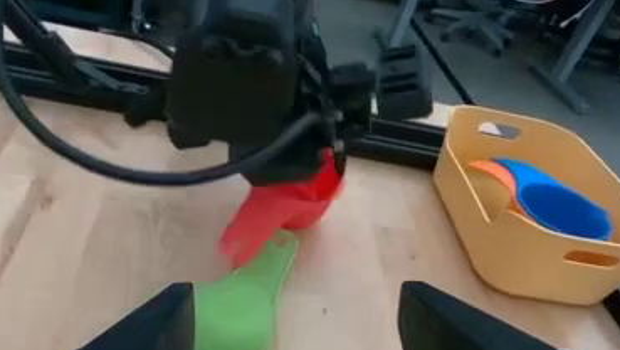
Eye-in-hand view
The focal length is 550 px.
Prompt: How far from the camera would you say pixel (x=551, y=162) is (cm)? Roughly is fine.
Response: The camera is 59 cm from pixel (x=551, y=162).

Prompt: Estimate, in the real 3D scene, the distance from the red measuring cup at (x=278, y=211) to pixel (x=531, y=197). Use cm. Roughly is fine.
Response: Roughly 25 cm in a straight line.

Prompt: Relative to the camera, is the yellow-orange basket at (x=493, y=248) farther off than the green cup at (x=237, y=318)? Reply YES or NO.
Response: YES

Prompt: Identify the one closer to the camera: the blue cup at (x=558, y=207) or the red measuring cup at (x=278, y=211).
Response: The red measuring cup is closer to the camera.

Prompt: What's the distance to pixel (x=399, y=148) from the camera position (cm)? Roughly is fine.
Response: 59 cm from the camera.

